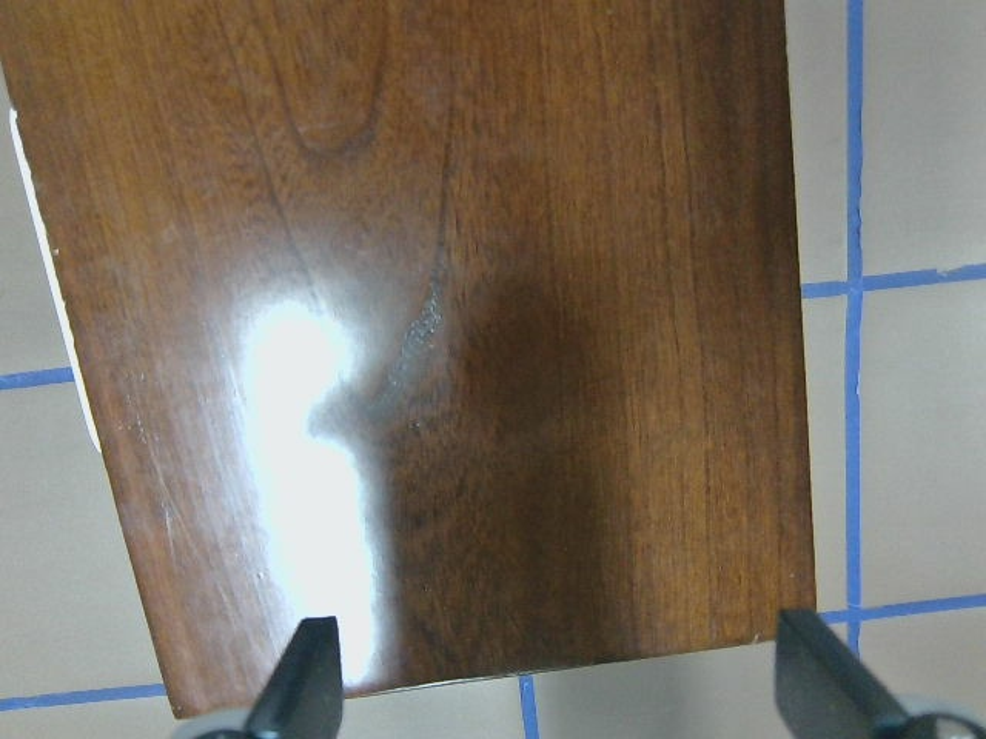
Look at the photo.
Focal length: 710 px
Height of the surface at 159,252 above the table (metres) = 0.000
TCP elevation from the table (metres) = 0.108
